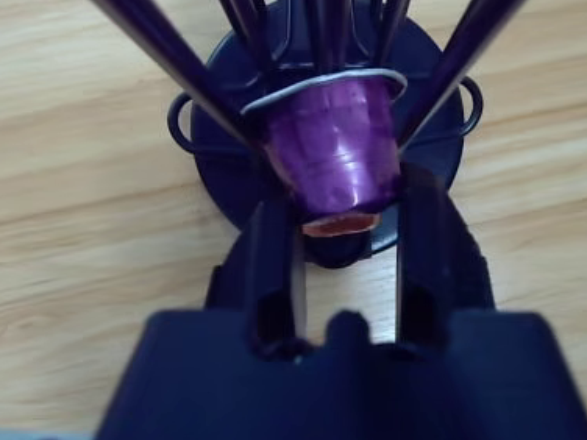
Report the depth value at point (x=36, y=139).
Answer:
20.4 cm
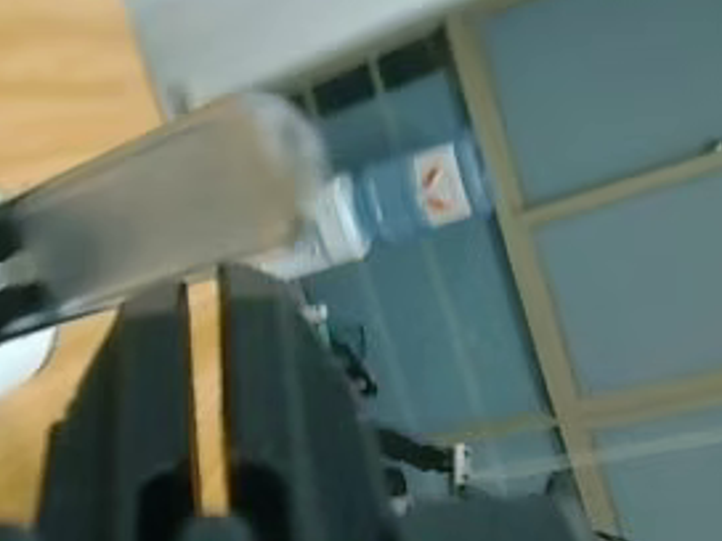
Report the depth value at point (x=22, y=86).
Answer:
72.2 cm
